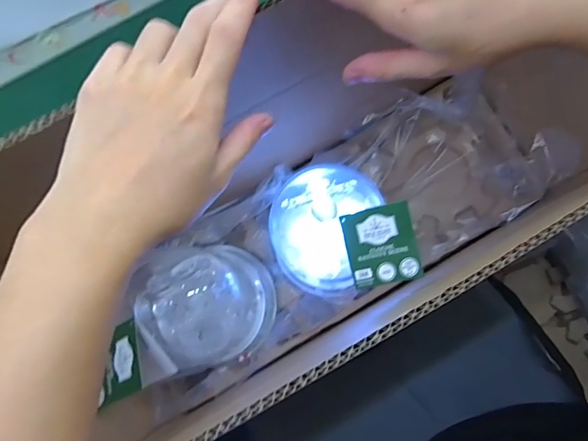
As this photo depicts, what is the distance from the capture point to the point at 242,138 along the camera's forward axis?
0.858 ft

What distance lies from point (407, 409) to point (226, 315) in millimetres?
273

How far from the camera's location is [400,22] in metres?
0.228

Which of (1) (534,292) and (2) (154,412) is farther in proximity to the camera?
(1) (534,292)

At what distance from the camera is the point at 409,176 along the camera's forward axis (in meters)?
0.584

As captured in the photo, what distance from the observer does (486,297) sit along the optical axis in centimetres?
59.7

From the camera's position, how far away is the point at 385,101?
0.495 metres

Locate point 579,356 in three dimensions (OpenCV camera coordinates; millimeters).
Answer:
(576, 275, 757)

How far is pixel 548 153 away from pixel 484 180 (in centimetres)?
9.5

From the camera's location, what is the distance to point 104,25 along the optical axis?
0.760m

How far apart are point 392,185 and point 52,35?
0.628 meters

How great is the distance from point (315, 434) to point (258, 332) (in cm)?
17.1

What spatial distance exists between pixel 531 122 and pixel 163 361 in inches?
18.86

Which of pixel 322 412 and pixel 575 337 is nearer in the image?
pixel 322 412

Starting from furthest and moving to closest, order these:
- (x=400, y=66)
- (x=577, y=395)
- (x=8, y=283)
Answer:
(x=577, y=395) > (x=400, y=66) > (x=8, y=283)

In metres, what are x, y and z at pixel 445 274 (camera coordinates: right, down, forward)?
(0.193, 0.069, 0.502)

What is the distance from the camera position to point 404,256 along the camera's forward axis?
357 millimetres

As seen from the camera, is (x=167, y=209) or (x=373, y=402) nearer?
(x=167, y=209)

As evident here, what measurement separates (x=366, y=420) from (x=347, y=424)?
0.088ft

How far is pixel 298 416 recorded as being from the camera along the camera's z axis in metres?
0.572

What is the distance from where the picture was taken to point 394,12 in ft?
0.742

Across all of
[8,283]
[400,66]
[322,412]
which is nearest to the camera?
[8,283]

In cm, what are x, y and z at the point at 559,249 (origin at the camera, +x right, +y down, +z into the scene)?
(52.1, 5.7, 74.5)
